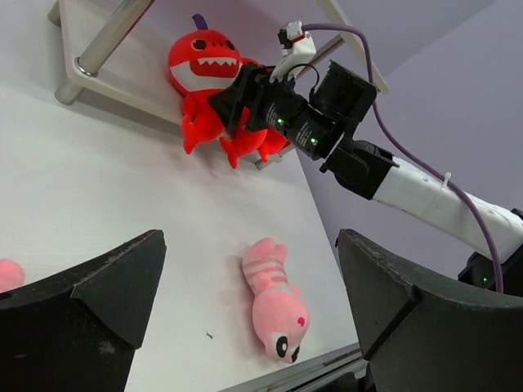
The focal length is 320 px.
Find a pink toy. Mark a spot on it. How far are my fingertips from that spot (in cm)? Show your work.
Where the fingertips would meet: at (251, 235), depth ≈ 14.9 cm
Pink toy: at (280, 312), depth ≈ 47.8 cm
Forward = object depth - fingertip depth = 47.8 - 14.9 = 32.9 cm
Right of the fingertips ≈ 3.1 cm
Down from the fingertips ≈ 15.1 cm
Distance = √(forward² + right² + down²) = √(32.9² + 3.1² + 15.1²) = 36.3 cm
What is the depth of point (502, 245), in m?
0.383
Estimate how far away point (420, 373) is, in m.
0.076
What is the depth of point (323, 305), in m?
0.738
